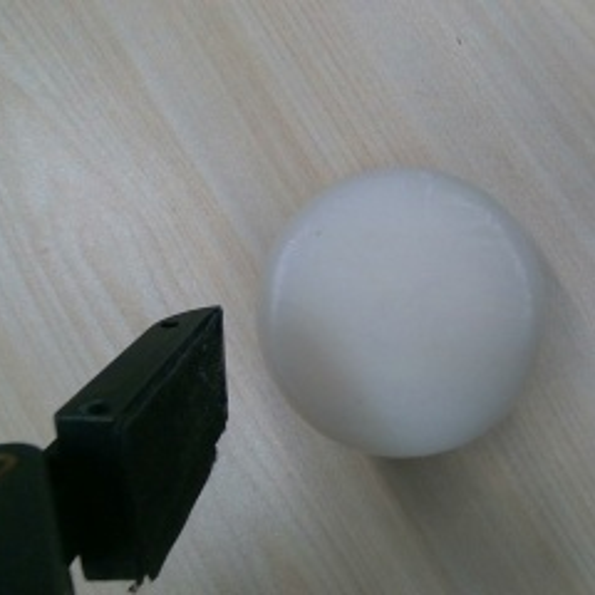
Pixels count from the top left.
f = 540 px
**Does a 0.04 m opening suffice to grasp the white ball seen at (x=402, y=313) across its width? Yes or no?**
no

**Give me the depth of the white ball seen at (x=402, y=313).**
Maybe 11.5 cm.

